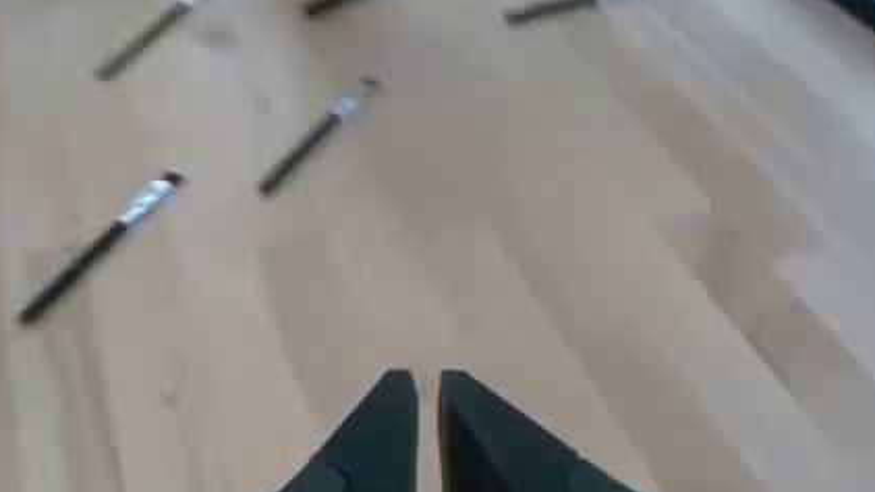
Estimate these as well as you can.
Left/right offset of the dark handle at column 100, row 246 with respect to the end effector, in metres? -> 0.180 m to the left
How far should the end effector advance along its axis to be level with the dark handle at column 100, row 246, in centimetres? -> 30.4 cm
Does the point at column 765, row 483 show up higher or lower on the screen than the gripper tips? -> lower
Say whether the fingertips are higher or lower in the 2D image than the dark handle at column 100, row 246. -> lower
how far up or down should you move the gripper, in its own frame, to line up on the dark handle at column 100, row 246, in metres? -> 0.064 m down
